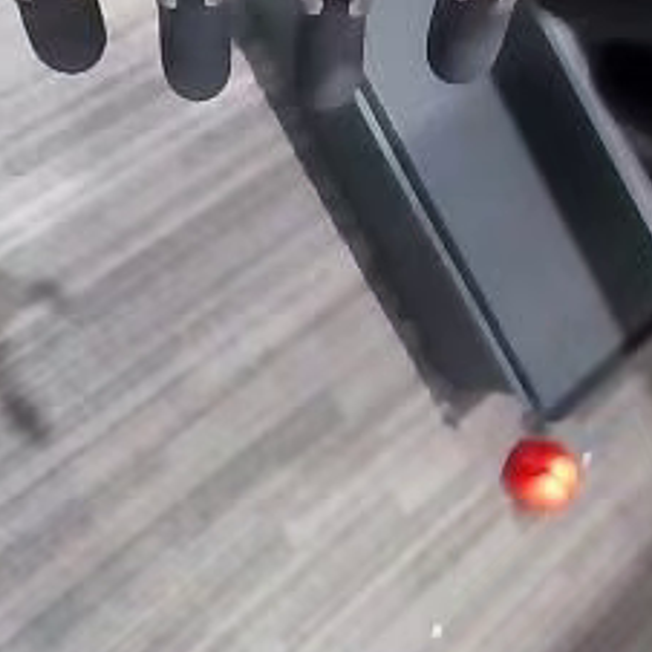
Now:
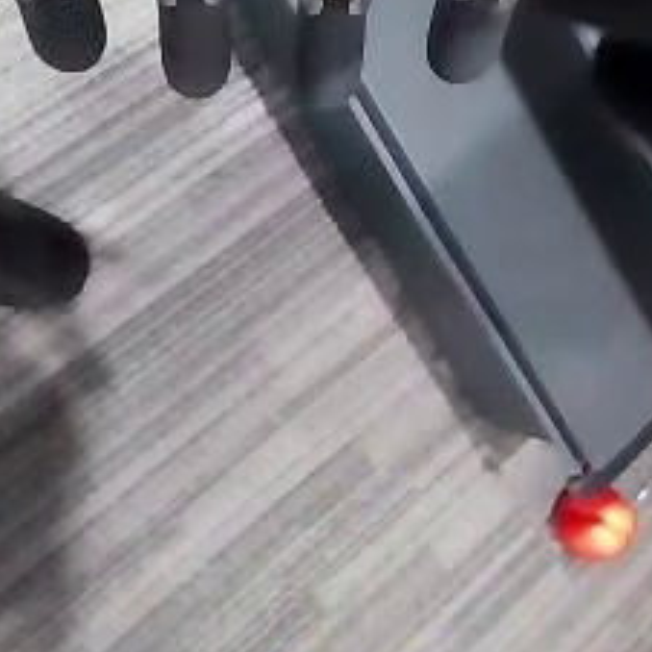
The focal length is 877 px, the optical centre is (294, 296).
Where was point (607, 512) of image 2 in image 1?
[553, 464]
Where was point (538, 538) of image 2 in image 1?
[491, 490]
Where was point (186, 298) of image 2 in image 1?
[174, 248]
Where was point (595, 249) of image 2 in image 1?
[549, 210]
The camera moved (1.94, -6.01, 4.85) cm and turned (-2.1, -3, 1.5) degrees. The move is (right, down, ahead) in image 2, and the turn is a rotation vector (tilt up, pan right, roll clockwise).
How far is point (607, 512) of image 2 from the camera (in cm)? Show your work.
Match in image 1: (553, 464)
Lens distortion: small
With the camera's turn undone = (553, 464) rotated by (2.1, 3, -1.5) degrees = (606, 426)
Disparity in y = 426 − 512 = -86 px
Pixels from centre = 426 − 296 = 130 px
Depth = (focal length × move down − pixels from centre × move ahead) ÷ disparity = (877 × (-6.01) − 130 × 4.85) ÷ (-86) = (-5270.77 − 630.5) ÷ (-86) = -5901.27 ÷ (-86) = 68.6 cm
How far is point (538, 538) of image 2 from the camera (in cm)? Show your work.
Match in image 1: (491, 490)
Lens distortion: small
With the camera's turn undone = (491, 490) rotated by (2.1, 3, -1.5) degrees = (543, 453)
Disparity in y = 453 − 538 = -85 px
Pixels from centre = 453 − 296 = 157 px
Depth = (focal length × move down − pixels from centre × move ahead) ÷ disparity = (877 × (-6.01) − 157 × 4.85) ÷ (-85) = (-5270.77 − 761.45) ÷ (-85) = -6032.22 ÷ (-85) = 71.0 cm
